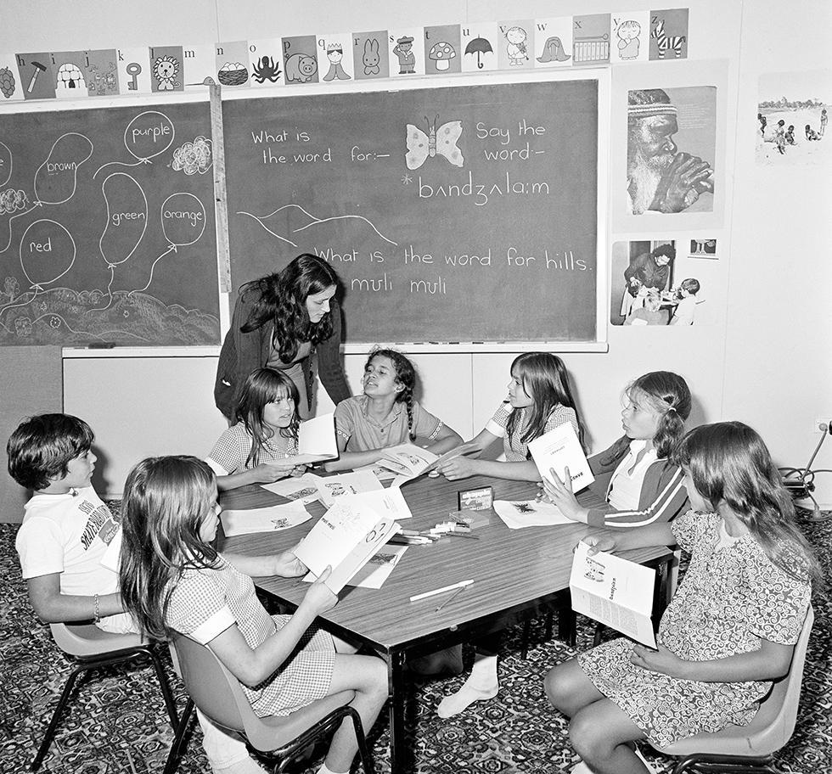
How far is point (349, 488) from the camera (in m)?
2.738
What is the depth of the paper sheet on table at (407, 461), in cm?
295.7
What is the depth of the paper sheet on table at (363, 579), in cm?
214.0
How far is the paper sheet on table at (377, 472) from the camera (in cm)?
294.9
